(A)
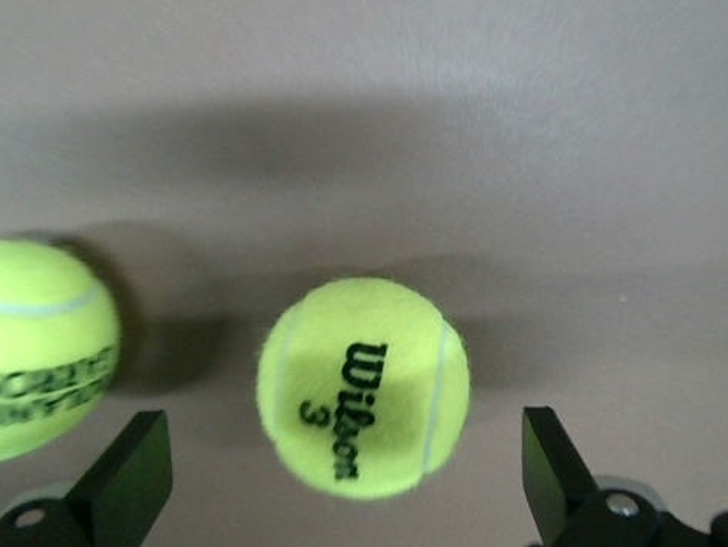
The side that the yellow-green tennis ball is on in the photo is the left.
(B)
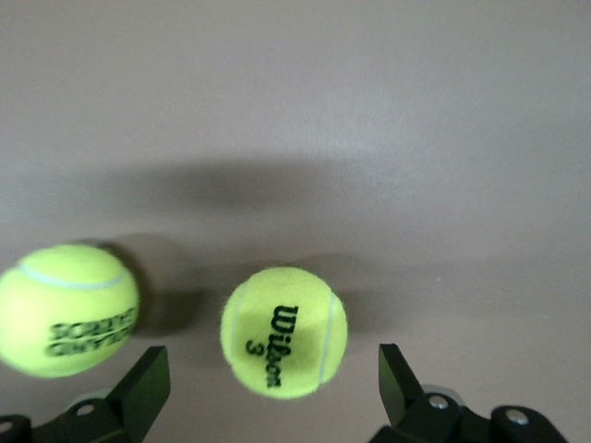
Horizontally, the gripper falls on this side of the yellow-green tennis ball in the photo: right
